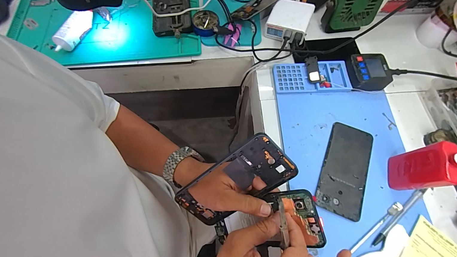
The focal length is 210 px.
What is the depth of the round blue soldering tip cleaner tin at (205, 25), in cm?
46.4
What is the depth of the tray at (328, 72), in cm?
42.1
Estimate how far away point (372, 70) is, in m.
0.399
